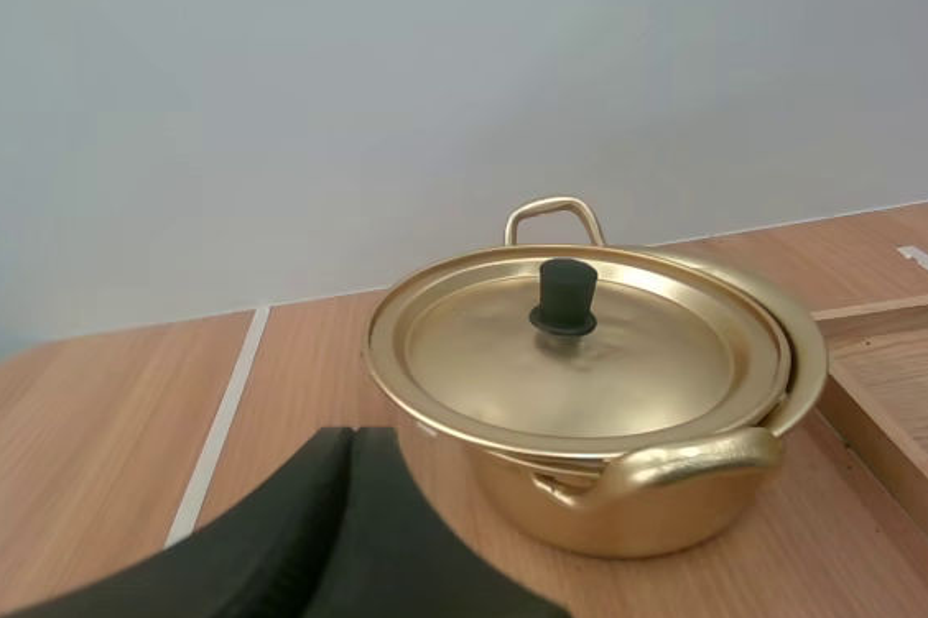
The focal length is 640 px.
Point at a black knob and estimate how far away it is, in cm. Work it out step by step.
Position in the image: (566, 298)
Edge pixels: (561, 336), (567, 259)
Size in pixels = sqrt((567 - 561)**2 + (336 - 259)**2) = 77 px
Actual size ~ 3.3 cm
Distance from the camera = focal length * actual size / size in pixels = 640 * 3.3 / 77 = 27.4 cm
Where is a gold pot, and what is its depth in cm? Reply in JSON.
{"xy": [612, 396], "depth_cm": 23.2}
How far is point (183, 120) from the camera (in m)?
0.425
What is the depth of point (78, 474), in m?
0.357
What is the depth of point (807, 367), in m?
0.236
